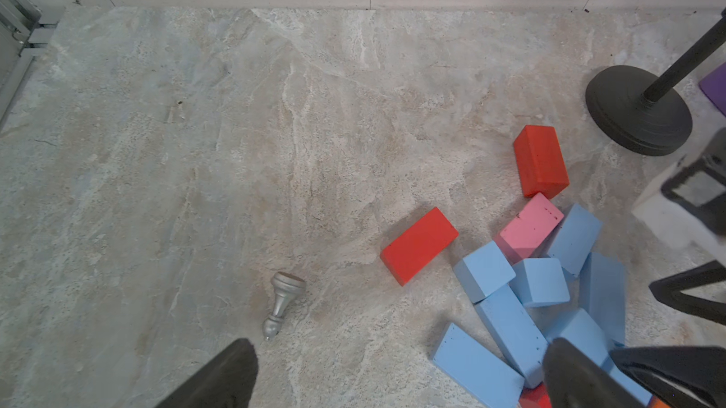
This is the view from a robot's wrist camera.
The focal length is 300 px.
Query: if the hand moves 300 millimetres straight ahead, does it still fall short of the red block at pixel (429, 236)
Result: No.
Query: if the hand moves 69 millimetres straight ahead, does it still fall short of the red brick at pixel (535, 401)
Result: No.
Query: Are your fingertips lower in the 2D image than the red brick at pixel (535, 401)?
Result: No.
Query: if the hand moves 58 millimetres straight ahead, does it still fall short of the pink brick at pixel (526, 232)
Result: Yes.
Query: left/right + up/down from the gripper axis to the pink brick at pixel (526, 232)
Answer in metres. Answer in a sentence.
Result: In the tool frame, pointing the fingers straight at the pink brick at pixel (526, 232) calls for a shift of 0.103 metres to the right and 0.064 metres down.
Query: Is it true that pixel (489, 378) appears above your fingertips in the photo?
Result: No.
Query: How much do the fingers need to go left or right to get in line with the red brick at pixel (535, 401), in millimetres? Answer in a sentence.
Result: The off-center distance of the red brick at pixel (535, 401) from the gripper centerline is 85 millimetres to the right.
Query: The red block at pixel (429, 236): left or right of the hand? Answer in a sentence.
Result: To grasp the red block at pixel (429, 236), the jaws have to slide right.
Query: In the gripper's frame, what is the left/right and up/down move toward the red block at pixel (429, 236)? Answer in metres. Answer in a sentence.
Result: In the end effector's frame, pointing the fingers straight at the red block at pixel (429, 236) calls for a shift of 0.022 metres to the right and 0.059 metres down.
